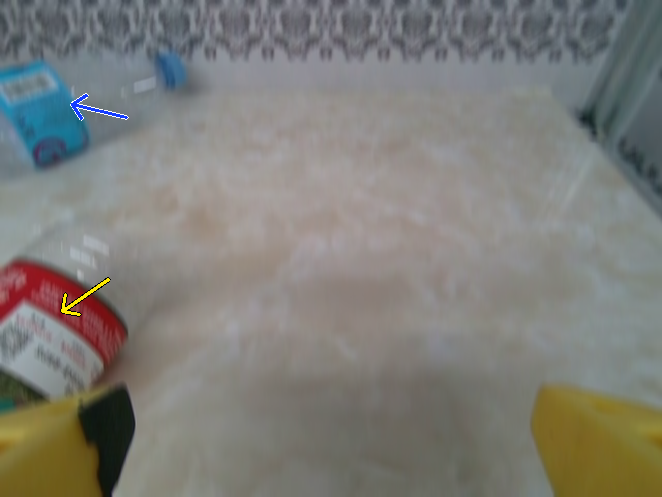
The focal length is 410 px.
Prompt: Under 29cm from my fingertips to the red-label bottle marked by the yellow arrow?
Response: yes

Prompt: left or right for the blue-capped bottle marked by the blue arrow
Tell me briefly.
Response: left

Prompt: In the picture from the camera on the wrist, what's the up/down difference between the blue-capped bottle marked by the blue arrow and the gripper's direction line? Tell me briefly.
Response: 4.0cm up in the tool frame.

